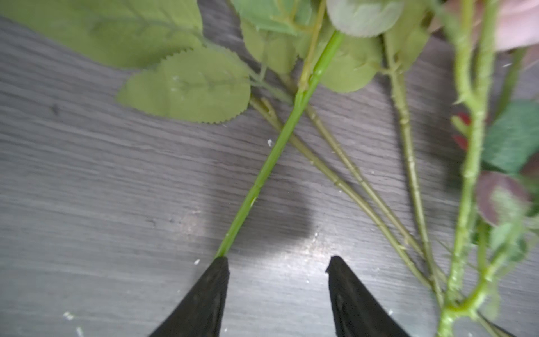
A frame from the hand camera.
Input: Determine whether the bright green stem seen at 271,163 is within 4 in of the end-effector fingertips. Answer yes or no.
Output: Yes
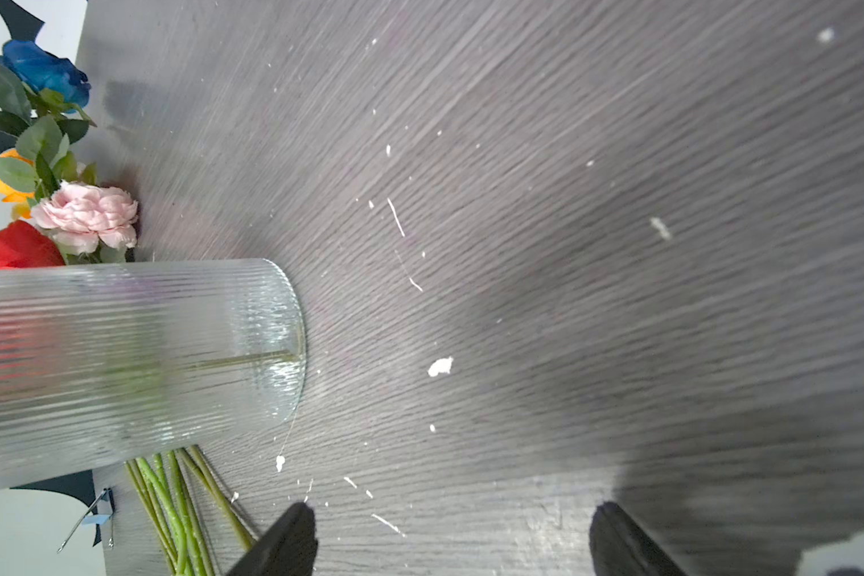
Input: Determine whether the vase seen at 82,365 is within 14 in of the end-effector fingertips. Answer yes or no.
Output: Yes
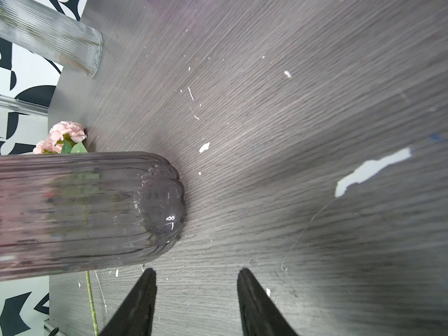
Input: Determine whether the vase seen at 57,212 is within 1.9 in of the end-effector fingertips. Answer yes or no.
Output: No
